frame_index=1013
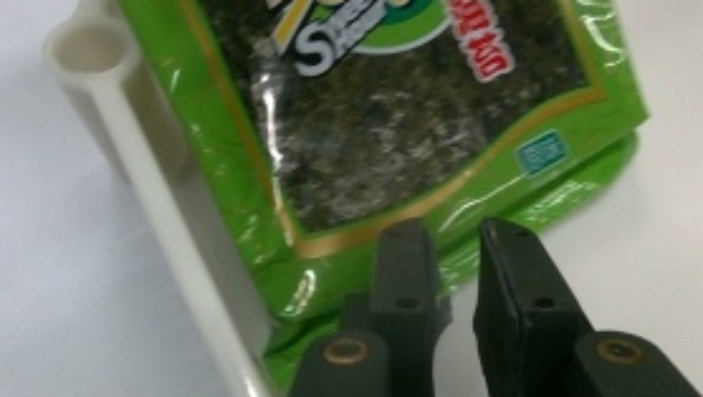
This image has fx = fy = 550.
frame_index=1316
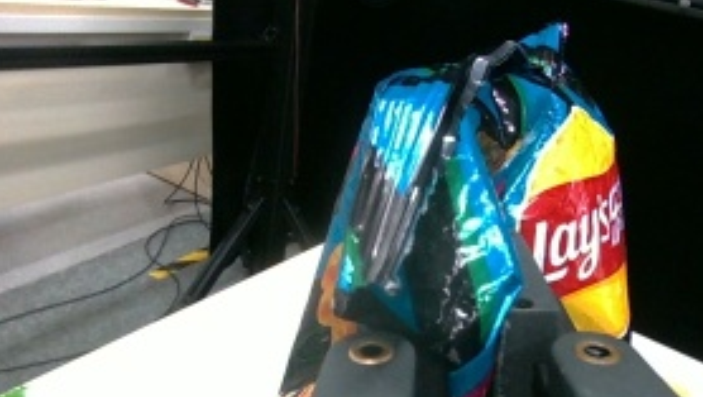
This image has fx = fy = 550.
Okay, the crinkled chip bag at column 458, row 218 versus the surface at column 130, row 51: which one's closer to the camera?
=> That's the crinkled chip bag at column 458, row 218.
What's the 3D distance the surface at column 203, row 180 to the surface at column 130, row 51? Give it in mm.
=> Looks like 1079 mm.
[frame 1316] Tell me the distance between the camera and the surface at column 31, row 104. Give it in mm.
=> Looks like 1473 mm.
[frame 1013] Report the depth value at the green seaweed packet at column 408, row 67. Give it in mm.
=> Approximately 116 mm.
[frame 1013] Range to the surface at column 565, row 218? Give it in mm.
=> About 143 mm.
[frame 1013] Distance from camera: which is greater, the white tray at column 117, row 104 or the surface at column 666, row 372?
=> The white tray at column 117, row 104 is the more distant one.
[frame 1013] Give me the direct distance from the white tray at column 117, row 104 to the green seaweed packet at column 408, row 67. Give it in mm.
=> approx 56 mm
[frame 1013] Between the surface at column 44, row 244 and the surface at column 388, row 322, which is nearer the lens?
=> That's the surface at column 388, row 322.
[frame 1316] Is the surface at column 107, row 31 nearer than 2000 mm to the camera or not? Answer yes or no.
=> Yes.
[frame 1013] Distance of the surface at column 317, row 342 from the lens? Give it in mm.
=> I'd say 71 mm.
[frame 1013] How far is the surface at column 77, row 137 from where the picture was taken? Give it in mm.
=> 140 mm.
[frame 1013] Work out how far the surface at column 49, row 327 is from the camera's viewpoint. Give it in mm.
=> It's about 119 mm away.
